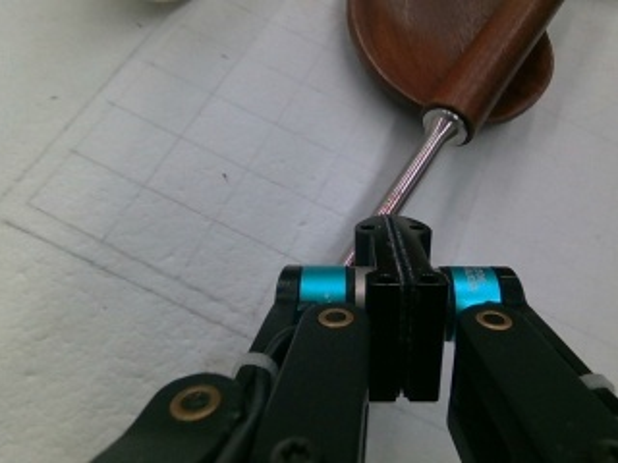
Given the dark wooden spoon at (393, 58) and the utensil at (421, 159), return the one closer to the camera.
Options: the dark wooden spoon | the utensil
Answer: the utensil
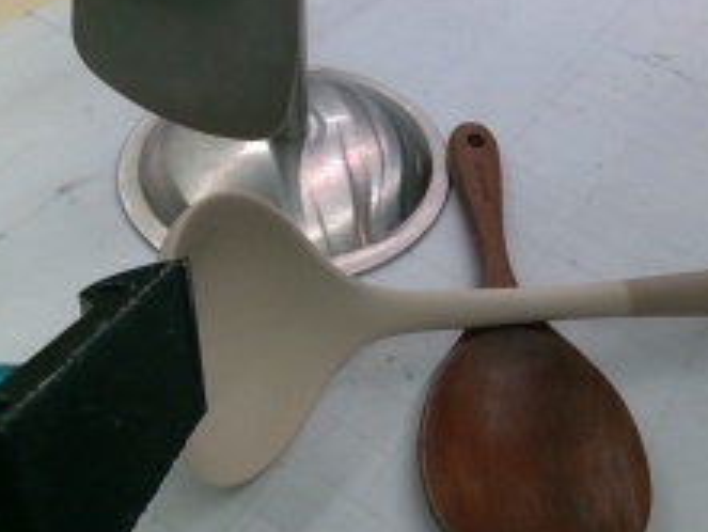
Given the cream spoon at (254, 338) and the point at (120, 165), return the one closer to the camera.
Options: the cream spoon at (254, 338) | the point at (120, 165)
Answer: the cream spoon at (254, 338)
